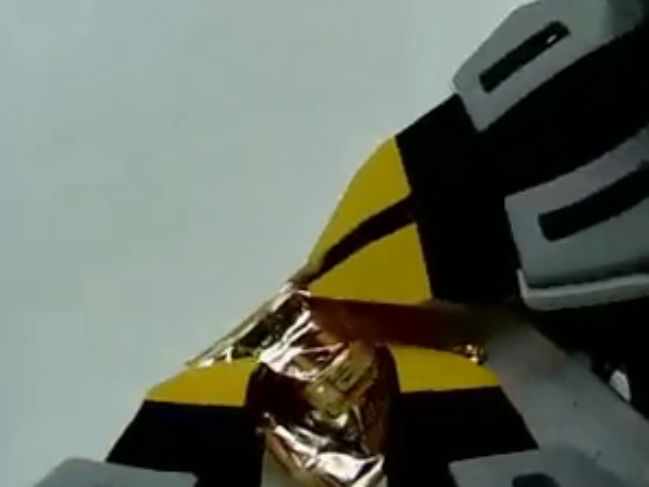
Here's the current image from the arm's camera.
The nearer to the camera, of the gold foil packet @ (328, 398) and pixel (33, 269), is the gold foil packet @ (328, 398).
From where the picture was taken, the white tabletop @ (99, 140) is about 0.202 m away.
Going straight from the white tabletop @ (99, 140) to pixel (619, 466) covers 0.247 m.
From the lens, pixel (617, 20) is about 0.079 m away.
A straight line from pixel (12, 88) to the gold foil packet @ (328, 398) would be 0.275 m long.
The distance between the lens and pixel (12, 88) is 0.242 m.
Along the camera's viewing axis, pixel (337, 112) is 0.196 m out.
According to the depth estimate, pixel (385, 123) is 0.190 m from the camera.
